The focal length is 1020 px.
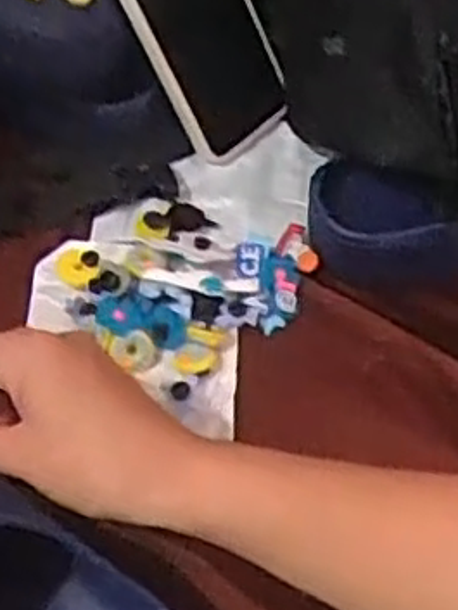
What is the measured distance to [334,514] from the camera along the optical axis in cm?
41.1

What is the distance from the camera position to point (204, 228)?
0.62 m

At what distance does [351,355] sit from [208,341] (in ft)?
0.27

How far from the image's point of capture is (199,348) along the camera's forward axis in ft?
1.85

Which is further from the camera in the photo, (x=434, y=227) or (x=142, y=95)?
(x=142, y=95)

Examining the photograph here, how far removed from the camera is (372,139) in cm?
58.7

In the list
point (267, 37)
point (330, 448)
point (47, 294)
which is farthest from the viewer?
point (267, 37)

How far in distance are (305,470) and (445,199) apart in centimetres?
21.6

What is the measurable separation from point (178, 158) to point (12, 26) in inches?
4.98

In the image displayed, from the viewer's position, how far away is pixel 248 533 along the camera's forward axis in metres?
0.42

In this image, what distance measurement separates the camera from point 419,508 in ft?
1.35

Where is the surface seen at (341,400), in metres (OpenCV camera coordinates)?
(0.061, 0.052, 0.549)

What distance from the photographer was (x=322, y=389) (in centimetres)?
55.4

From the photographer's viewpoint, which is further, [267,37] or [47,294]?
[267,37]

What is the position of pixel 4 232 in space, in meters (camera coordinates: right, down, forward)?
(-0.135, -0.044, 0.629)

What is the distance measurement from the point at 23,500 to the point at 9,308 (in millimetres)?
166

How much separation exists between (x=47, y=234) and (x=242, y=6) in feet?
0.64

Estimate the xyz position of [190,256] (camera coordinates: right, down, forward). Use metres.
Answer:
(-0.022, -0.028, 0.593)

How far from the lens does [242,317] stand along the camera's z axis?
0.58m

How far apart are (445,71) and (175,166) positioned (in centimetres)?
18.6

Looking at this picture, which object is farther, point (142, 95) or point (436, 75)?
point (142, 95)

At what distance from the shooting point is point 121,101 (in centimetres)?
63.0

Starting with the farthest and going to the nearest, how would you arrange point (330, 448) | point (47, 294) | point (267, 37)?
1. point (267, 37)
2. point (47, 294)
3. point (330, 448)
